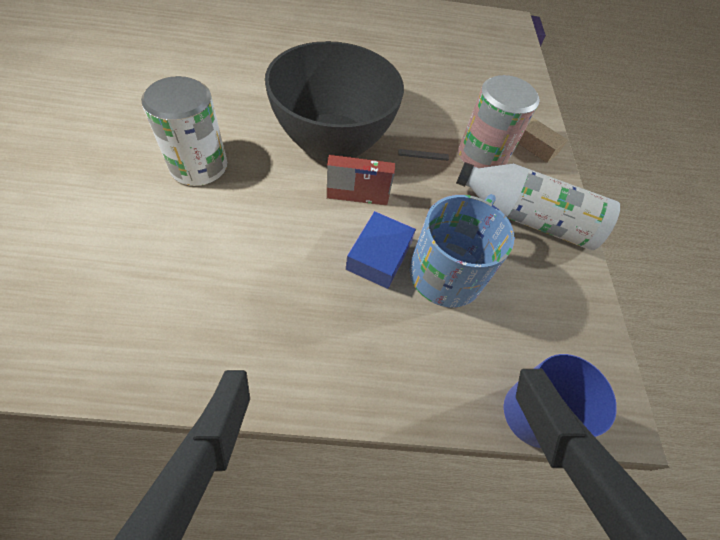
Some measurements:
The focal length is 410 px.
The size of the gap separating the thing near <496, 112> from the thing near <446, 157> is 0.015 m.
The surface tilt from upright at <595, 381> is 0°.
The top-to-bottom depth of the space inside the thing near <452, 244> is 0.083 m.
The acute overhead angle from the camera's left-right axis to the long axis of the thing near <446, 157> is 3°.
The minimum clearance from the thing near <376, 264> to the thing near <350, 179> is 0.037 m.
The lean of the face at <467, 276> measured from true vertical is 1°.
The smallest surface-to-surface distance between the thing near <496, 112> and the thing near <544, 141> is 0.033 m.
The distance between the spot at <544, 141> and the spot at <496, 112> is 0.138 m.
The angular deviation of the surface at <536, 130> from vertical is 89°.
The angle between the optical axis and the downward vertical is 32°.
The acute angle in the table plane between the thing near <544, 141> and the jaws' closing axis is 47°.
